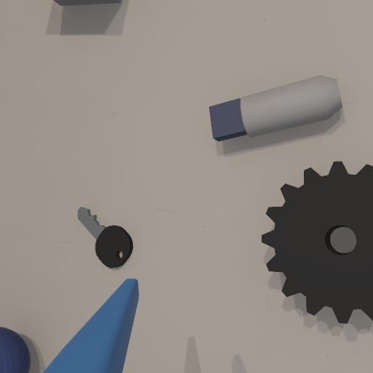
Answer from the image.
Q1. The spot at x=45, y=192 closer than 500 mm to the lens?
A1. Yes

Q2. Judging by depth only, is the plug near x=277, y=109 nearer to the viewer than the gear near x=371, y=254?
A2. No

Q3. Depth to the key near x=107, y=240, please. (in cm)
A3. 19.3 cm

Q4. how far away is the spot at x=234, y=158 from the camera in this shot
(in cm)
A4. 17.2 cm

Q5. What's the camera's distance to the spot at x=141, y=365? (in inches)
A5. 7.0 in

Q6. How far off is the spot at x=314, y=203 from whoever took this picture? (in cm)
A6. 13.3 cm

